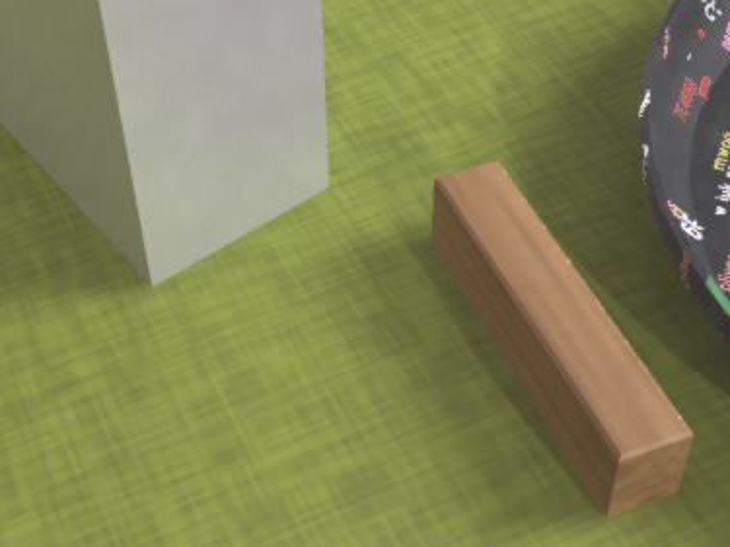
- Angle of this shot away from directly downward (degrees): 42
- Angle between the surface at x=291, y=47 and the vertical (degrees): 0
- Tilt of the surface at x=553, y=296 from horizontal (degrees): 0
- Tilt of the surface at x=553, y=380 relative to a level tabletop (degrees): 89
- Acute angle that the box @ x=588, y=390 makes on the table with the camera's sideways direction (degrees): 67
